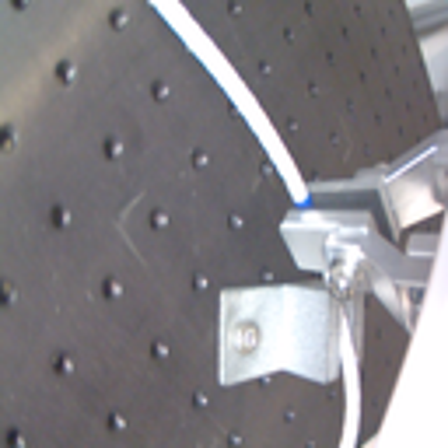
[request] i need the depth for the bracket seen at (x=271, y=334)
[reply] 15.7 centimeters
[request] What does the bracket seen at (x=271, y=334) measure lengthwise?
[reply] 4.7 centimeters
